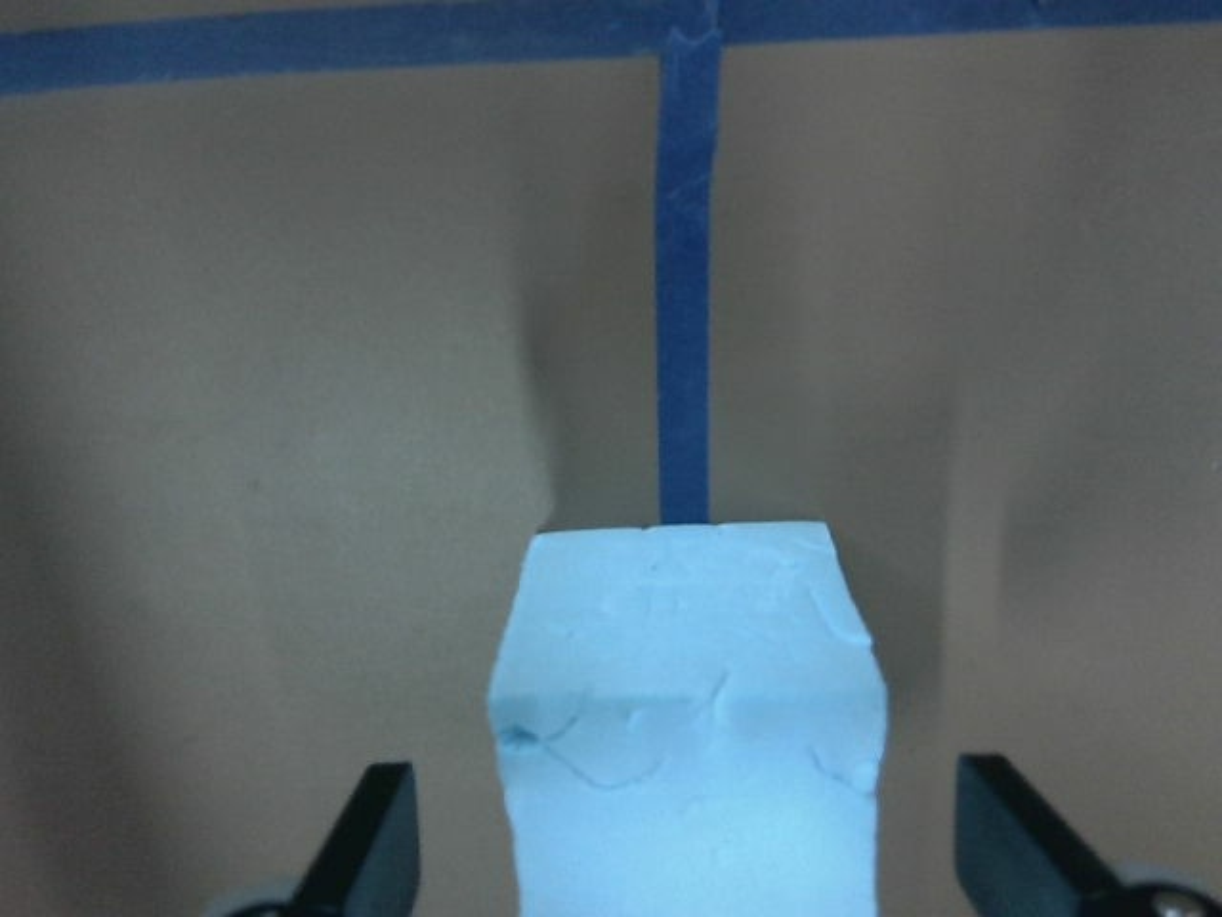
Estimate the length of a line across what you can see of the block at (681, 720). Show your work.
Actual size ≈ 5.7 cm
Opposite edges: (489, 720), (886, 720)
Size in pixels = 886 - 489 = 397 px
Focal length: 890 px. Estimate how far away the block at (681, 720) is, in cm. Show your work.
Distance = focal length × actual size / size in pixels = 890 × 5.7 / 397 = 12.8 cm
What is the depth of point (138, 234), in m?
0.169
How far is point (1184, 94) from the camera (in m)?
0.150
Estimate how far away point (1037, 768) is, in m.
0.200
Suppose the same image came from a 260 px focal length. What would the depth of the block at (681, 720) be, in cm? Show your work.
Distance = focal length × actual size / size in pixels = 260 × 5.7 / 397 = 3.7 cm
